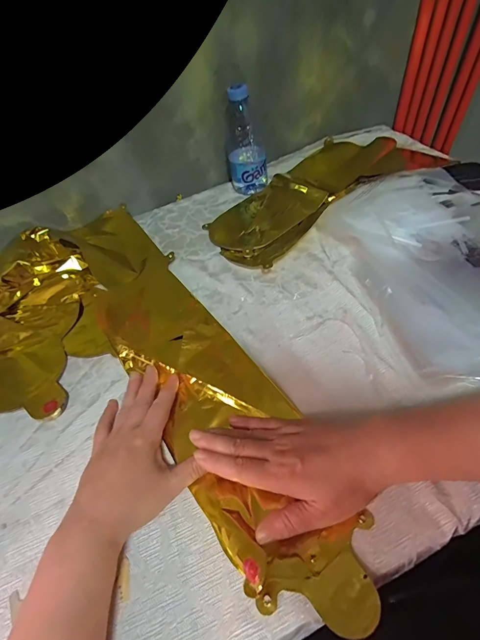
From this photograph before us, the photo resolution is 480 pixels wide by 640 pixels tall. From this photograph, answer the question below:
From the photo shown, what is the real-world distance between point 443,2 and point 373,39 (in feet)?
0.464

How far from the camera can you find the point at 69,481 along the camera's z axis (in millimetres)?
316

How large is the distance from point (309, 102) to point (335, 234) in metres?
0.296

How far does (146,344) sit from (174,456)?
141 mm

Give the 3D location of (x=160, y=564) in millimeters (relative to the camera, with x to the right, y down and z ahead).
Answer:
(-63, 194, 261)

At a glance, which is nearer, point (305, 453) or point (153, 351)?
point (305, 453)

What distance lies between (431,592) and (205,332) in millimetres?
326

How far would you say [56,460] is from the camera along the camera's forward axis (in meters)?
0.331

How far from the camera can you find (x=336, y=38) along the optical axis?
0.543m

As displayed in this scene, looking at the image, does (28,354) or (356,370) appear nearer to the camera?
(356,370)

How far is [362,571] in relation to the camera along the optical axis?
23.6 cm

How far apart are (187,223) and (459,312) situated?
1.392 feet

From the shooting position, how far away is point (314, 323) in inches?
16.01

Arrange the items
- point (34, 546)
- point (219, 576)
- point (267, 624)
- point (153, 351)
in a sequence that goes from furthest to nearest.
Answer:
point (153, 351) → point (34, 546) → point (219, 576) → point (267, 624)

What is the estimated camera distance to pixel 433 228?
0.447 meters

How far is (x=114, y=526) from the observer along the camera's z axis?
250 millimetres

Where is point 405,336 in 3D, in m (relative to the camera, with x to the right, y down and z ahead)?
(0.185, 0.018, 0.365)

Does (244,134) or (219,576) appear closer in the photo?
(219,576)

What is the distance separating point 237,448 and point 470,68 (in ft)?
2.948

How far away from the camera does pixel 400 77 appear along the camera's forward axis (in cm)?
64.8

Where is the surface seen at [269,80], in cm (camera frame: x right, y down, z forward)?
(4.8, -39.1, 53.5)

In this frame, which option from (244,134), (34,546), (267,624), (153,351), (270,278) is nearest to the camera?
(267,624)

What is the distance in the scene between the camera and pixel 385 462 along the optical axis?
9.94 inches
